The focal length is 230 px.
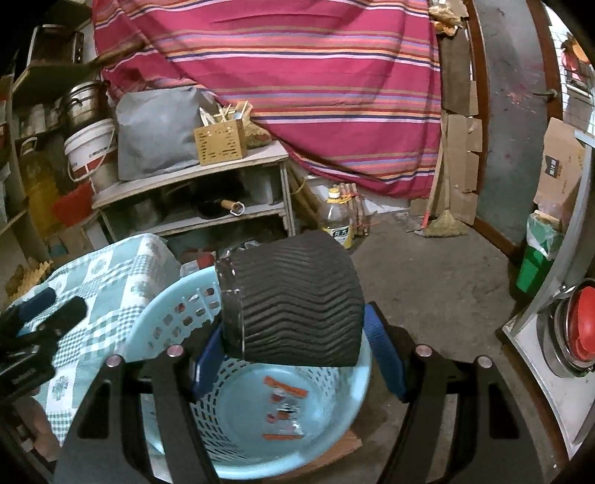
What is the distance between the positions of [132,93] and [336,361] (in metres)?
1.06

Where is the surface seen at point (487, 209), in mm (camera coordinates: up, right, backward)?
(215, 1174, -1055)

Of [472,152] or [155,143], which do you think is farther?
[472,152]

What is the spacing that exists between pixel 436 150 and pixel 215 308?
1.45m

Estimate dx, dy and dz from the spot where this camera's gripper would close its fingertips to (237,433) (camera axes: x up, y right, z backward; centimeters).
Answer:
(-24.6, -9.3, -11.8)

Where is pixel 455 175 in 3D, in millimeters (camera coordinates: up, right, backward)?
(435, 999, -1161)

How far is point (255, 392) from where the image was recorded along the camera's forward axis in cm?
31.0

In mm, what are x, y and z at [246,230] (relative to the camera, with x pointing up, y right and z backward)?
(62, -238, -1023)

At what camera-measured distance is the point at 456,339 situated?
0.64 metres

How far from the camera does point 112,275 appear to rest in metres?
0.33

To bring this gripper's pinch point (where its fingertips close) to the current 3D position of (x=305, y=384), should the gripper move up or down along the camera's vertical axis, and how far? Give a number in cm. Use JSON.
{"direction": "down", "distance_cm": 18.5}

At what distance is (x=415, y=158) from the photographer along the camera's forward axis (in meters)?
1.14

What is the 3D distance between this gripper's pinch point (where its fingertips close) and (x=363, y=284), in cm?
88.2

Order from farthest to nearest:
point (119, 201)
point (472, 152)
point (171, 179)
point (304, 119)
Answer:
point (472, 152)
point (304, 119)
point (119, 201)
point (171, 179)

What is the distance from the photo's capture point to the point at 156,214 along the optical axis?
2.676ft

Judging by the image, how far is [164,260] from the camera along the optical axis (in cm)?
44.1

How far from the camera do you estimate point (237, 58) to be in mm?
726

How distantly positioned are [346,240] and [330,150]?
1.441 feet

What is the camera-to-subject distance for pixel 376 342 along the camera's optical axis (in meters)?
0.09

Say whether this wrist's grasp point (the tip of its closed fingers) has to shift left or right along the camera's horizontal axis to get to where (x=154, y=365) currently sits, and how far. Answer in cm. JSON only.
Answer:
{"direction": "left", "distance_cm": 5.2}

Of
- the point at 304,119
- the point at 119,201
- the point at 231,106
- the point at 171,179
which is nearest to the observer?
the point at 171,179

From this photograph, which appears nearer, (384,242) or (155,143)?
(155,143)

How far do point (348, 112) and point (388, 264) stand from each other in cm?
75.7

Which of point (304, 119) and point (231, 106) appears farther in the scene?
point (304, 119)

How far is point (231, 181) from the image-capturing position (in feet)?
2.90

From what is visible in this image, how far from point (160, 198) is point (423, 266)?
1.24 meters

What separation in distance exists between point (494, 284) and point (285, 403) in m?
1.10
